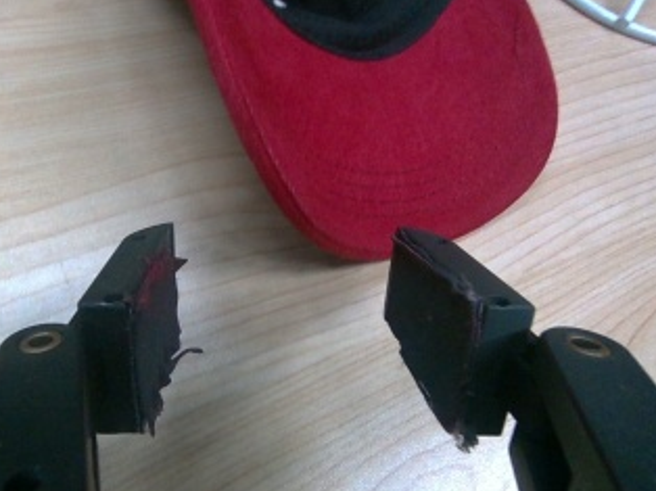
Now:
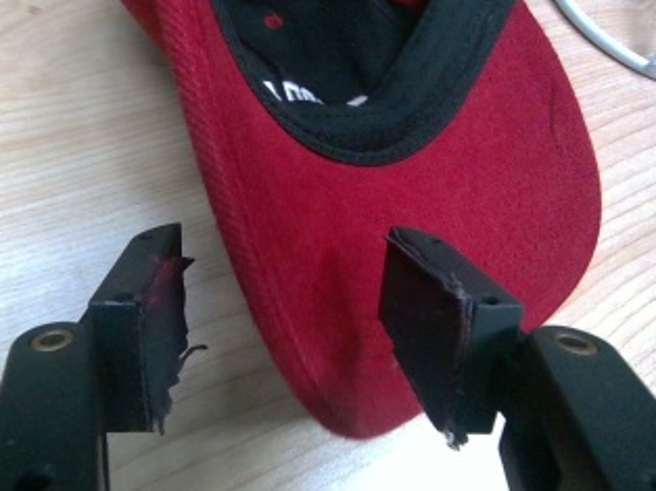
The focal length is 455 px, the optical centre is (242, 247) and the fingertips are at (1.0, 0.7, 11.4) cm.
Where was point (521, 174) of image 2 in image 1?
[485, 87]
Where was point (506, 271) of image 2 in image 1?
[467, 165]
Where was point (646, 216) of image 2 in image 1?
[608, 141]
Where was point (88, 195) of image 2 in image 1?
[101, 90]
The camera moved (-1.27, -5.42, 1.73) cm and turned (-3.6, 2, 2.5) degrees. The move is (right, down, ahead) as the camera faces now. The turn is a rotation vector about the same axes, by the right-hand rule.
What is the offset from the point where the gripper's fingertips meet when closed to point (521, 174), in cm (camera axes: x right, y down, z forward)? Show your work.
In image 1: (485, 87)
Lens distortion: small
Without the rotation = (485, 87) rotated by (3.6, -2, -2.5) degrees = (463, 47)
Shift in y = 47 − 174 = -127 px
Pixels from centre = 47 − 247 = -200 px
Depth = (focal length × move down − pixels from centre × move ahead) ÷ shift = (455 × (-5.42) − (-200) × 1.73) ÷ (-127) = (-2466.1 − (-346)) ÷ (-127) = -2120.1 ÷ (-127) = 16.7 cm
Right of the camera = (x − centre x) × depth ÷ focal length = (521 − 242) × 16.7 ÷ 455 = 10.2 cm
Down from the camera = (y − centre y) × depth ÷ focal length = (174 − 247) × 16.7 ÷ 455 = -2.7 cm
From the fingertips = (right, down, depth) − fingertips = (10.2, -2.7, 16.7) − (1.0, 0.7, 11.4) = (9.2, -3.4, 5.3) cm
Is that point where the fingertips would close? no
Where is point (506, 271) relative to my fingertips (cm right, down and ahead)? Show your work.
In image 1: (467, 165)
Lens distortion: small
Without the rotation = (467, 165) rotated by (3.6, -2, -2.5) degrees = (446, 127)
Shift in y = 127 − 271 = -144 px
Pixels from centre = 127 − 247 = -120 px
Depth = (focal length × move down − pixels from centre × move ahead) ÷ shift = (455 × (-5.42) − (-120) × 1.73) ÷ (-144) = (-2466.1 − (-207.6)) ÷ (-144) = -2258.5 ÷ (-144) = 15.7 cm
Right of the camera = (x − centre x) × depth ÷ focal length = (506 − 242) × 15.7 ÷ 455 = 9.1 cm
Down from the camera = (y − centre y) × depth ÷ focal length = (271 − 247) × 15.7 ÷ 455 = 0.8 cm
From the fingertips = (right, down, depth) − fingertips = (9.1, 0.8, 15.7) − (1.0, 0.7, 11.4) = (8.1, 0.1, 4.3) cm
Is that point where the fingertips would close? no
